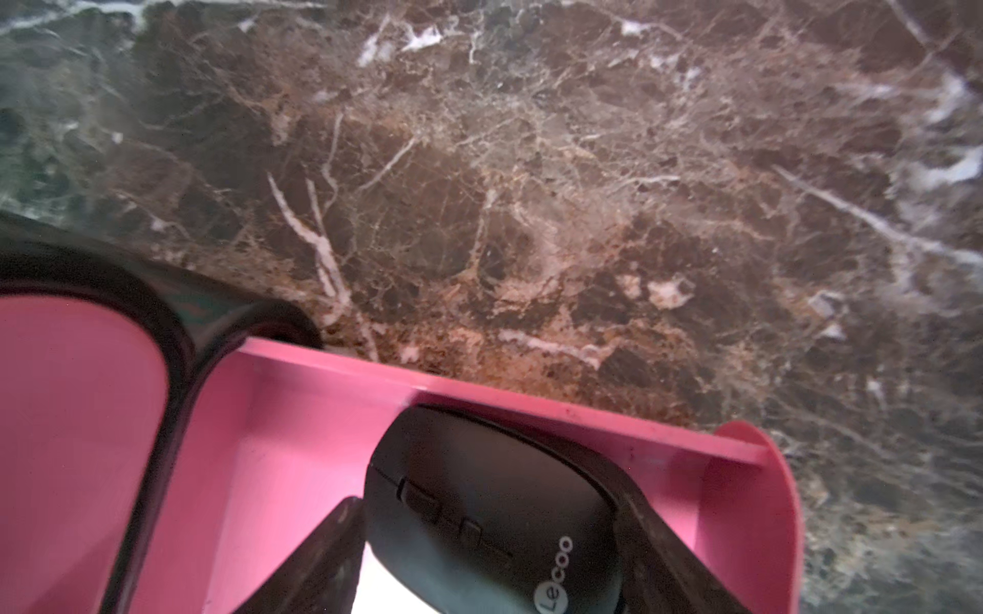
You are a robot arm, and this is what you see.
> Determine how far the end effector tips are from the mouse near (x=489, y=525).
5 millimetres
